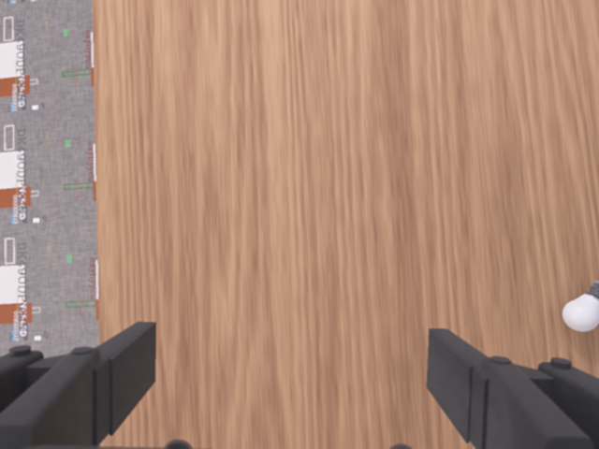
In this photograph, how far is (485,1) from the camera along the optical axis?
1.524 ft

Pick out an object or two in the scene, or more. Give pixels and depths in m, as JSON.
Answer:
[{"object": "bulb", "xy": [583, 311], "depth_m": 0.405}]

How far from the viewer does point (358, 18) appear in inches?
18.91

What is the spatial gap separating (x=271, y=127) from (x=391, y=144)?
13.3 centimetres

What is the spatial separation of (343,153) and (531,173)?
0.194 metres

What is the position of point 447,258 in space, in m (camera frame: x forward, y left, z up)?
(0.451, -0.155, -0.036)

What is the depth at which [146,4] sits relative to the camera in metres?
0.513

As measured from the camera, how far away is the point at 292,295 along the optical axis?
46.8 cm

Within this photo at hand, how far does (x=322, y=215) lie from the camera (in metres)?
0.470

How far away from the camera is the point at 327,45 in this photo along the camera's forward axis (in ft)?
1.584

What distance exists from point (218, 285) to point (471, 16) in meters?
0.401

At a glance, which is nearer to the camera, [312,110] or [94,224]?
[312,110]

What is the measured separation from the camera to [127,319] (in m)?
0.489

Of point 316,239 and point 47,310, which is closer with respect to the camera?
point 316,239

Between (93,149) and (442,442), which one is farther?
(93,149)

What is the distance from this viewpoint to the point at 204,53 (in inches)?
19.68

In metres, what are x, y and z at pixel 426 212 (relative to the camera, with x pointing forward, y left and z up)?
(0.457, -0.134, 0.012)

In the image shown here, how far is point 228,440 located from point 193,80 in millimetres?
402
